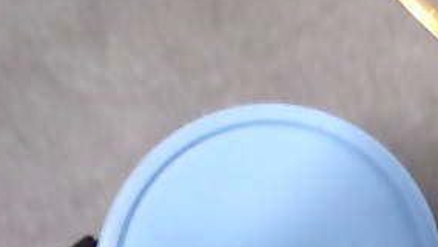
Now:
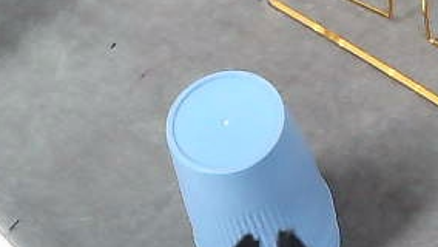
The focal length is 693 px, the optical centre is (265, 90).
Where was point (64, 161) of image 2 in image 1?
out of view
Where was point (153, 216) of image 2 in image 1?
[68, 218]
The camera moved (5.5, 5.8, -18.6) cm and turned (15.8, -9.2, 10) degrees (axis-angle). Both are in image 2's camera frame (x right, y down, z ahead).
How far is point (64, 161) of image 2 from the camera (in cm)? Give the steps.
Same point in image 1: out of view, so can't triangulate
Estimated depth ≈ 49.8 cm
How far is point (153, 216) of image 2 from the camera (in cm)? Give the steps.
Same point in image 1: (68, 218)
Lens distortion: small
With the camera's turn undone = (68, 218) rotated by (-15.8, 9.2, -10) degrees = (215, 450)
Shift in y = 450 − 216 = 234 px
Pixels from centre = 450 − 90 = 360 px
Depth = (focal length × move down − pixels from centre × move ahead) / shift = (693 × 5.8 − 360 × (-18.6)) / 234 = (4019.4 − (-6696)) / 234 = 10715.4 / 234 = 45.8 cm
